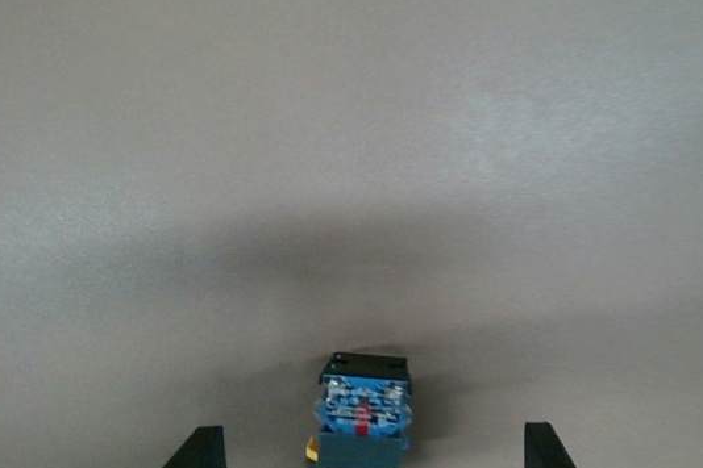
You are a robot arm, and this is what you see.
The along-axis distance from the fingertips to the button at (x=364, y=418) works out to 3 cm.
